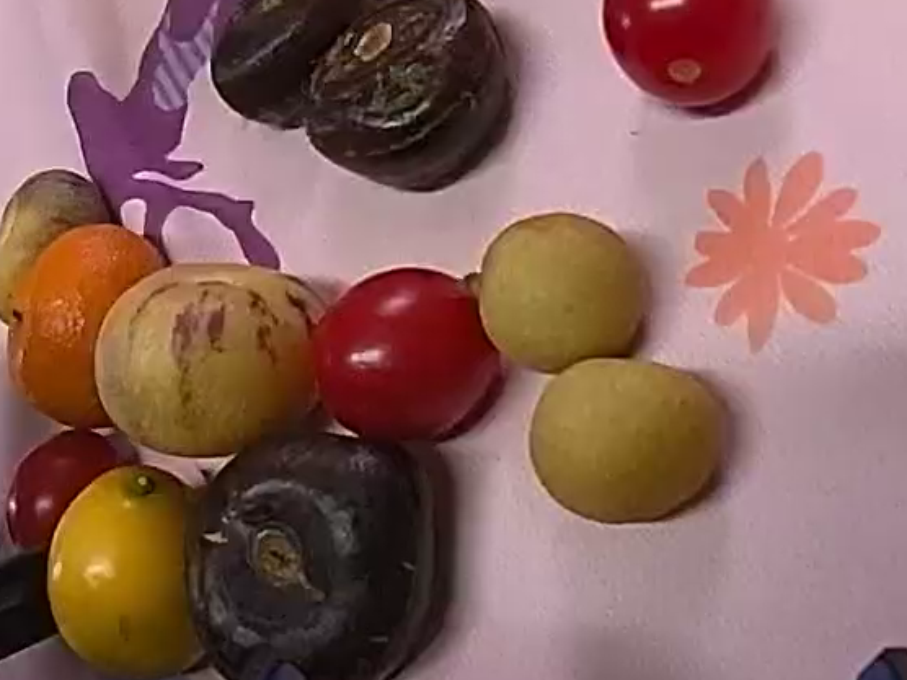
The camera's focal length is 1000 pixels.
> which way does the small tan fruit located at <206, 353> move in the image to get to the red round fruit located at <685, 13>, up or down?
Up.
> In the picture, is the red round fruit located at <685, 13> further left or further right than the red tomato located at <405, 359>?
Right.
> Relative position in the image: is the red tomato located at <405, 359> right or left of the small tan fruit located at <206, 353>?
Right.
